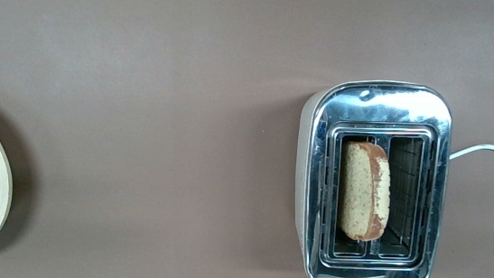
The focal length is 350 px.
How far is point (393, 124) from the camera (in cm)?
36.6
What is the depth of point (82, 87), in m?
0.55
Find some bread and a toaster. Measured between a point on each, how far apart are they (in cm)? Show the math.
Bread: at (364, 169), depth ≈ 35.6 cm
Toaster: at (403, 117), depth ≈ 36.5 cm
Gap across the image ≈ 7.0 cm
Depth gap = 36.5 - 35.6 = 0.9 cm
Total distance = √(gap across the image² + depth gap²) = √(7.0² + 0.9²) = 7.1 cm
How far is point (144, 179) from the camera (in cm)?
57.4
